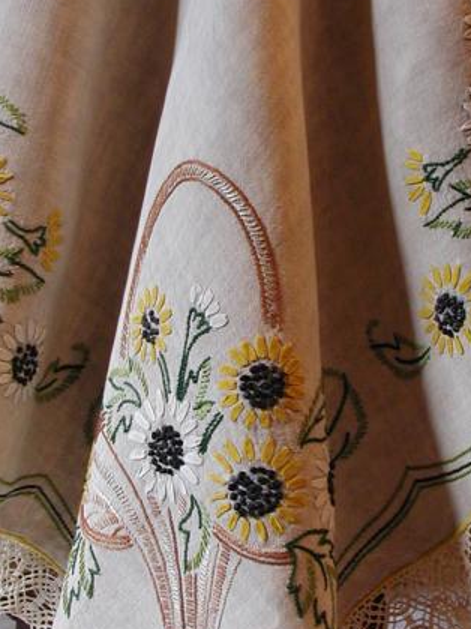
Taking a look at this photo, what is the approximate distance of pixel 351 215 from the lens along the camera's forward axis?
648mm

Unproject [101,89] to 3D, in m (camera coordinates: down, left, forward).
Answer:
(-0.11, 0.07, 0.66)

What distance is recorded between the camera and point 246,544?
1.86 ft

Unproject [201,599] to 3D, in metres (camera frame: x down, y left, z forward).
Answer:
(0.12, 0.01, 0.58)

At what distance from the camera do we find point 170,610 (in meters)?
0.59

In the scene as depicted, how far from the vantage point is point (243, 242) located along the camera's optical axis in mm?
567

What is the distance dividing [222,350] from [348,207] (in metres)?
0.12

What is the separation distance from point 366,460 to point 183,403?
4.8 inches

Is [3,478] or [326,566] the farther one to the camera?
[3,478]

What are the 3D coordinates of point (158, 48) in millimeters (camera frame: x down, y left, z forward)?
(-133, 39, 666)

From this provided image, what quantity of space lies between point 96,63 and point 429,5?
169mm

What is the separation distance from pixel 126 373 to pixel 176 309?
0.04 metres

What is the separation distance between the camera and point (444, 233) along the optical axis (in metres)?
0.60

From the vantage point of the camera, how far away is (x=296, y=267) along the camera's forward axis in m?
0.57

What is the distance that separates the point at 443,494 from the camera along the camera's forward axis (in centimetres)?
63

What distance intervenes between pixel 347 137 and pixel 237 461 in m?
0.18

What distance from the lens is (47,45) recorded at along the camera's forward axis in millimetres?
637

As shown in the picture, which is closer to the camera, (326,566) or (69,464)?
(326,566)

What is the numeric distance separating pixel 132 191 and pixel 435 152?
0.54 feet

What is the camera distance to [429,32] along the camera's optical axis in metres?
0.59
